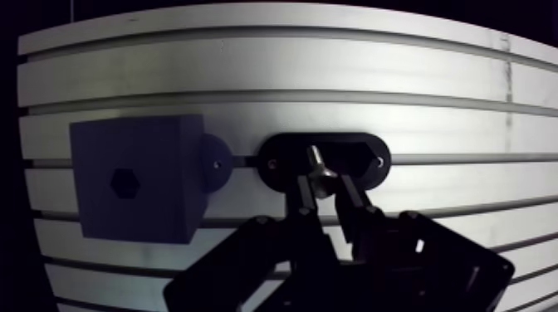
- the blue block at pixel (137, 178)–the black oval holder at pixel (366, 153) distance: 16.2 cm
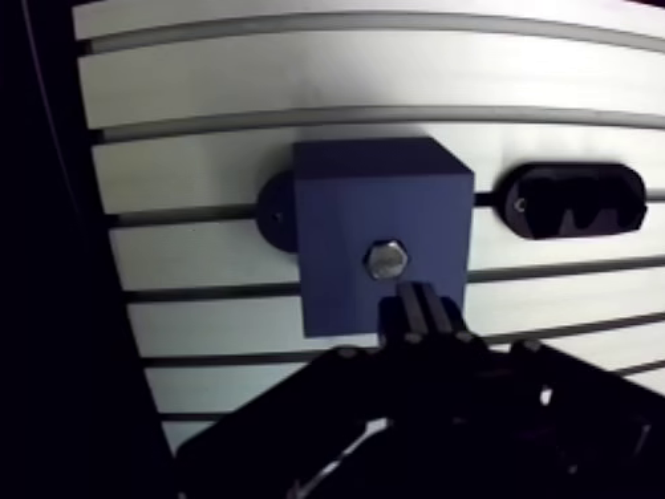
- the blue block at pixel (382, 219)–the black oval holder at pixel (572, 199) distance: 12.3 cm
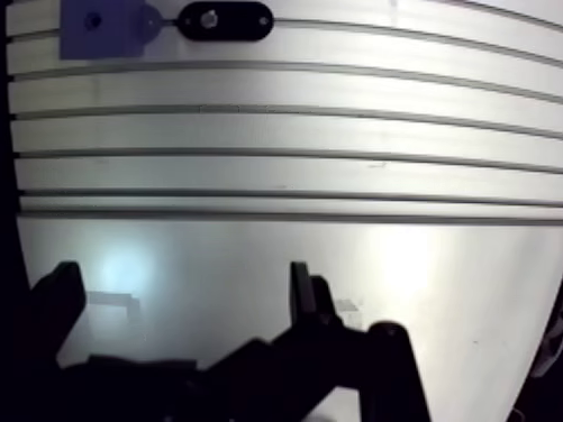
- the surface at (180, 39)–the light-blue plastic block at pixel (101, 25) distance: 10.0 cm
